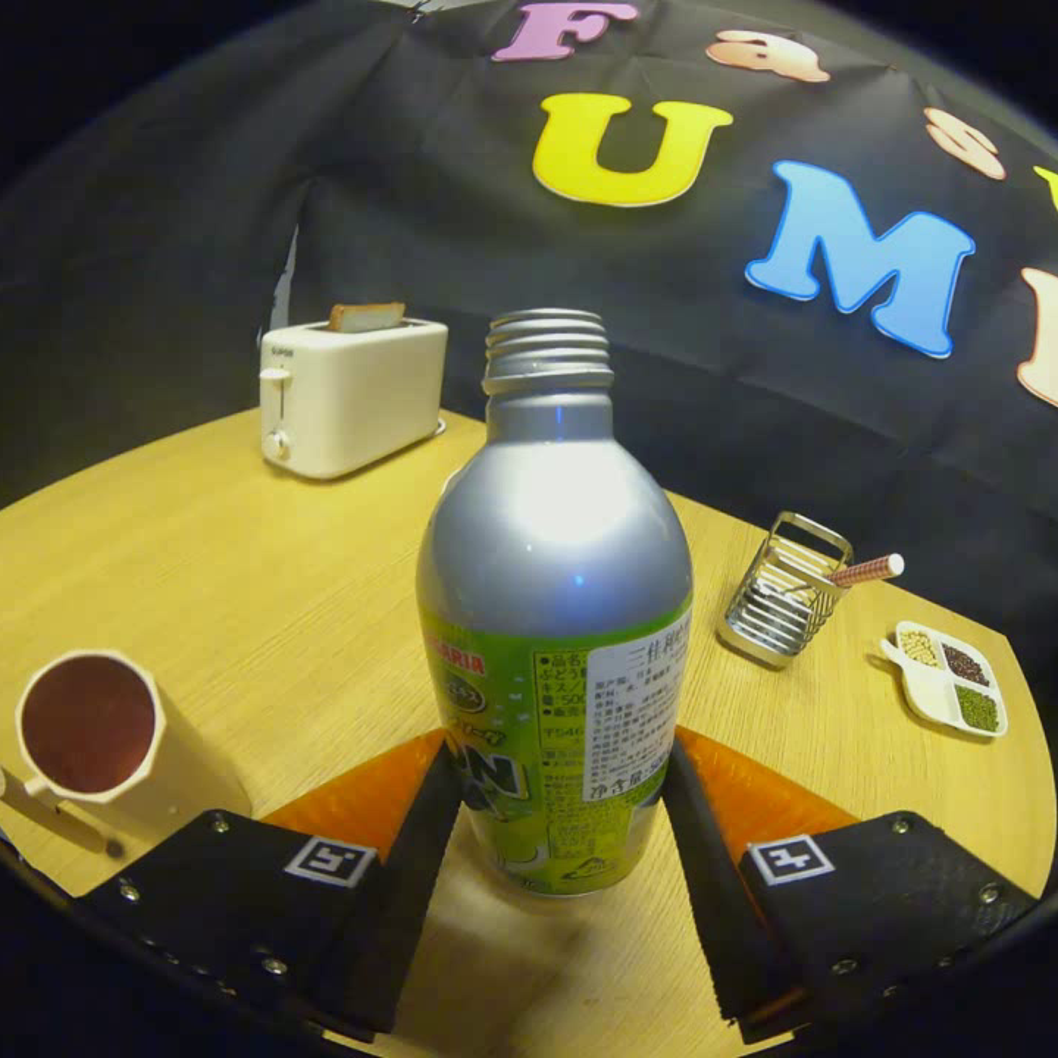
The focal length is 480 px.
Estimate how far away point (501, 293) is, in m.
0.663
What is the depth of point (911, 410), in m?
0.517
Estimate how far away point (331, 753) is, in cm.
21.9
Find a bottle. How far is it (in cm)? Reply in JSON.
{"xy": [551, 556], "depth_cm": 8.0}
